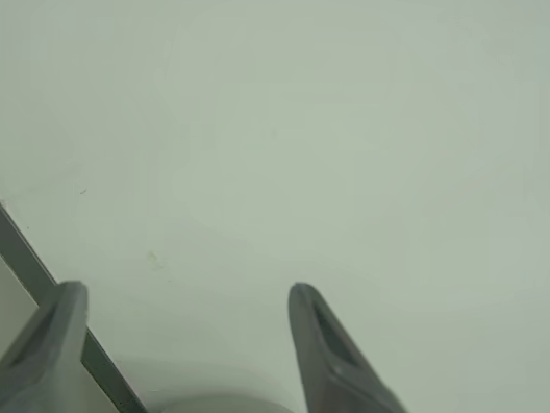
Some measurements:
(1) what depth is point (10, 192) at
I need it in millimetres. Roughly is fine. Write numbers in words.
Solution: Six hundred fifteen millimetres
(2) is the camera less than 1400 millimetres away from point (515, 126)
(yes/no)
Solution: Yes
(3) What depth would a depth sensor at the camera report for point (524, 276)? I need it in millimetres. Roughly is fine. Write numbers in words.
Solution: Six hundred seventy-nine millimetres
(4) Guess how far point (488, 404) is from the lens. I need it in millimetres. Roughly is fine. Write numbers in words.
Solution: Seven hundred seventy-five millimetres
